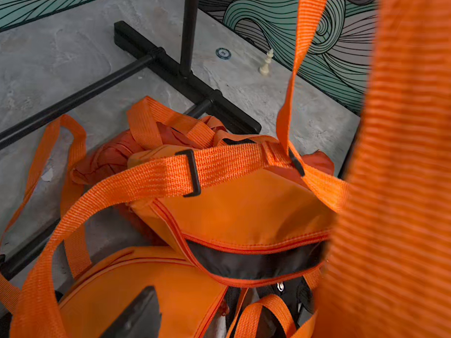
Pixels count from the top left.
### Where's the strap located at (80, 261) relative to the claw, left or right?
I'm going with left.

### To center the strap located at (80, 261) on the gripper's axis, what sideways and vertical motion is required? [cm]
Move 20.8 cm left and 17.1 cm down.

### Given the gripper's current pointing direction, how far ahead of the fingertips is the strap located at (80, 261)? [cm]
That'd be 16.0 cm.

